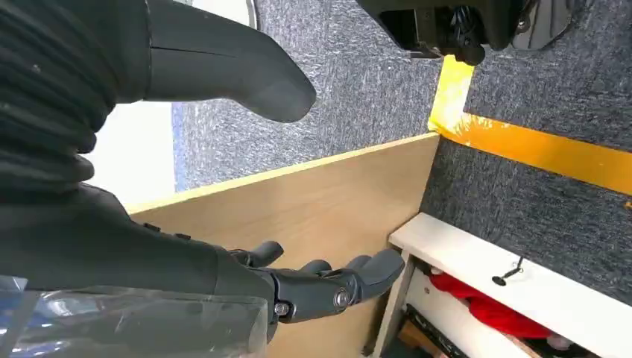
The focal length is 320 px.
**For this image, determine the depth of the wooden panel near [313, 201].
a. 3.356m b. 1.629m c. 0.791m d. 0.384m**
d.

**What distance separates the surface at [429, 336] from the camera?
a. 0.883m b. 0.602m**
b.

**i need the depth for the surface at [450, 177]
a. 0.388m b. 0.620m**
b.

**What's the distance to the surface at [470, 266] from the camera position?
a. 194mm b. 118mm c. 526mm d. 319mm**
c.

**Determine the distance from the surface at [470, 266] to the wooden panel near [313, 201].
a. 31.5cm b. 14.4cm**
a.

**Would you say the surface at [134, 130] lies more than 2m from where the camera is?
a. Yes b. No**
b.

